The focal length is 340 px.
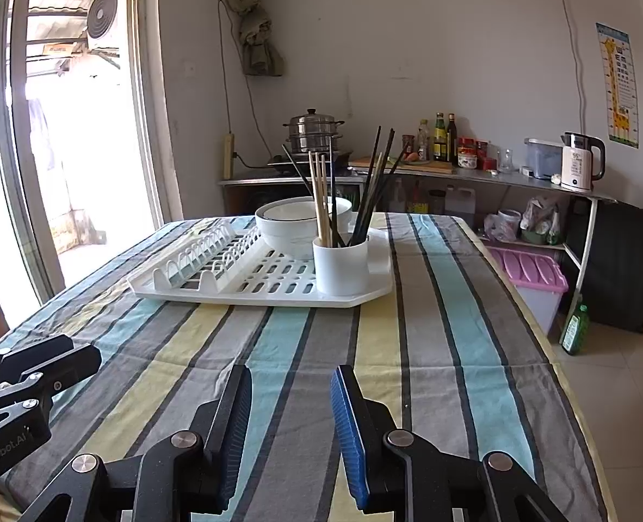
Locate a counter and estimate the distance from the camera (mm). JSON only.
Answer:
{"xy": [482, 180], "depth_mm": 1197}

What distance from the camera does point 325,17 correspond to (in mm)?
1539

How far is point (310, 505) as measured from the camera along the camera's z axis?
17.0 centimetres

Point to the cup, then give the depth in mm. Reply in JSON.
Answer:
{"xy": [340, 267], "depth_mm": 389}

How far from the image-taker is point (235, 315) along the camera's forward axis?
0.393 meters

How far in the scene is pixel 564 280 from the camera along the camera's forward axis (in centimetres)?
120.5

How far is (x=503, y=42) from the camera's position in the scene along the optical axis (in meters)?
1.278

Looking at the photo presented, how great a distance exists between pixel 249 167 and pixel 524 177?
1430mm

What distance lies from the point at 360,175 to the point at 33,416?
138.6cm

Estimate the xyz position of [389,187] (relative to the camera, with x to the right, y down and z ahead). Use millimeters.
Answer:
(347, -371, 1648)

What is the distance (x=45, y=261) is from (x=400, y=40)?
191.8 cm

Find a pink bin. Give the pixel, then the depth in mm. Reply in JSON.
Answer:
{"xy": [531, 275], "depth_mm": 1285}

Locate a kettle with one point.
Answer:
[580,161]

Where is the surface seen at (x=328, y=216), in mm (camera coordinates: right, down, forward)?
(9, -59, 438)

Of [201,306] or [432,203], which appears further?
[432,203]

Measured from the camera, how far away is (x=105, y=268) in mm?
580

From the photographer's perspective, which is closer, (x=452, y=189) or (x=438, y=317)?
(x=438, y=317)

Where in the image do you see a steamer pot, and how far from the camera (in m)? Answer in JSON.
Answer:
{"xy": [313, 131], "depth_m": 1.525}

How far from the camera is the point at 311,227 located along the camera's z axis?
0.476 metres

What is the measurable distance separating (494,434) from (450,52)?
5.933 feet

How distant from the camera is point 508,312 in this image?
36.5 centimetres

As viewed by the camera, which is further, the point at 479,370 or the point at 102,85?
the point at 102,85
